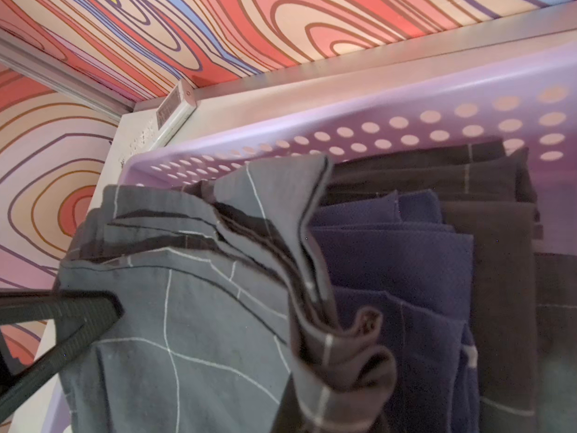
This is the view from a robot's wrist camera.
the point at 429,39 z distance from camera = 239 mm
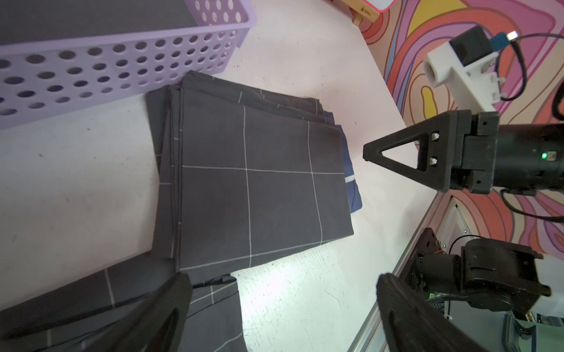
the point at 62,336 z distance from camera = 134 mm
